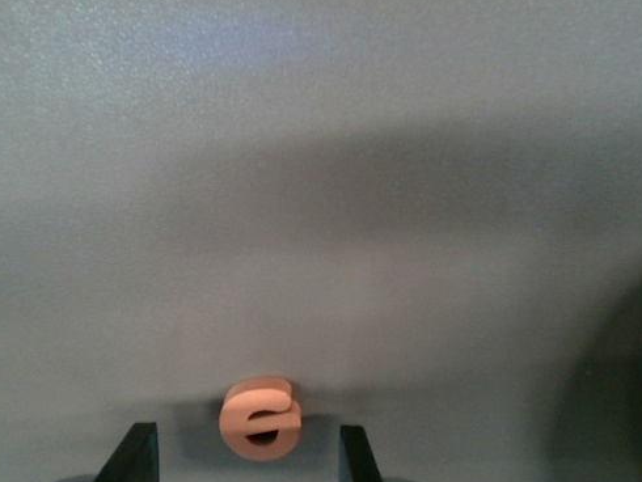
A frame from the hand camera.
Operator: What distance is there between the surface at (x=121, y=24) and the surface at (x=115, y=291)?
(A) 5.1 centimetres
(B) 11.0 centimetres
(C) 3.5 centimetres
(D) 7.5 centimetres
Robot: D
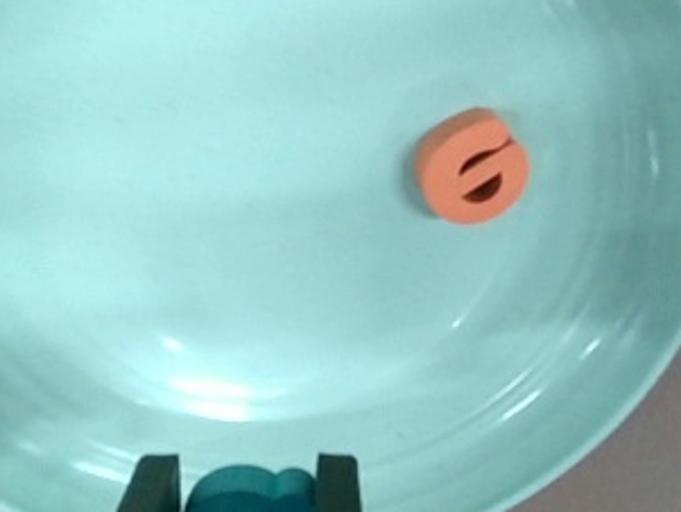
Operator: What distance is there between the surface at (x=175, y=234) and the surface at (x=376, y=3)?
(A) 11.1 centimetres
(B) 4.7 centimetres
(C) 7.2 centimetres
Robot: C
